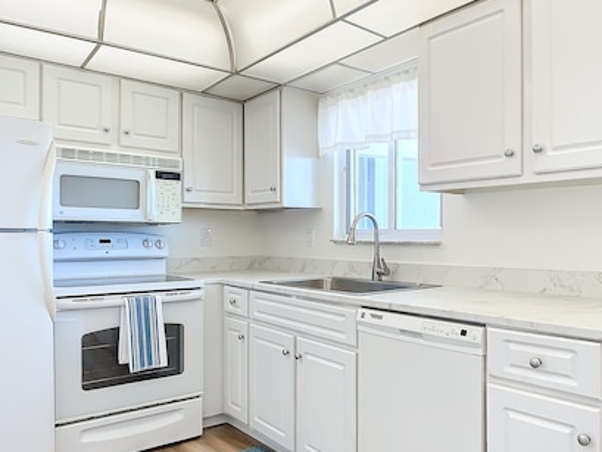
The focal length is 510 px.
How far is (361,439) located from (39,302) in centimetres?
156

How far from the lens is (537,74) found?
70.5 inches

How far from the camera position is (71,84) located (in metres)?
3.01

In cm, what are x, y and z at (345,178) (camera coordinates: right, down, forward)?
(30, -31, 331)

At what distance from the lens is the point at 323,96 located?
3.41 metres

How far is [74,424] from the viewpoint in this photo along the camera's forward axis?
8.45 feet

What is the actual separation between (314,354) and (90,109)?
1937 millimetres

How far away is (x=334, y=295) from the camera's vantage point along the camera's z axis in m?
2.21

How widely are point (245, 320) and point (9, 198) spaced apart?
127 cm

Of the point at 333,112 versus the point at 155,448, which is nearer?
the point at 155,448

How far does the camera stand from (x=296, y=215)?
366 centimetres

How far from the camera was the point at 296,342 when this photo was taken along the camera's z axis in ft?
8.01

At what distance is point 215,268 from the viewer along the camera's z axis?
3.77 metres

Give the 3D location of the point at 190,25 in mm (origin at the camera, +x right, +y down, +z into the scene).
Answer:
(-585, -1082, 2820)

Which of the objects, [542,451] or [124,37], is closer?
[542,451]

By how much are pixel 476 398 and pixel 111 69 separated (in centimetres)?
264

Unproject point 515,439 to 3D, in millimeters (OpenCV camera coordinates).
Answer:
(658, 652, 1480)

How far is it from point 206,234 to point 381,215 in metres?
1.38

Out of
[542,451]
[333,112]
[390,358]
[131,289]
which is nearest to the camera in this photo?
[542,451]

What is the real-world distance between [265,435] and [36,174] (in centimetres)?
168

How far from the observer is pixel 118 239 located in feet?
10.6

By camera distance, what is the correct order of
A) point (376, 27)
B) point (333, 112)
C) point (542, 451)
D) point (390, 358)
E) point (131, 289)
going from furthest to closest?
point (333, 112) > point (131, 289) > point (376, 27) > point (390, 358) > point (542, 451)
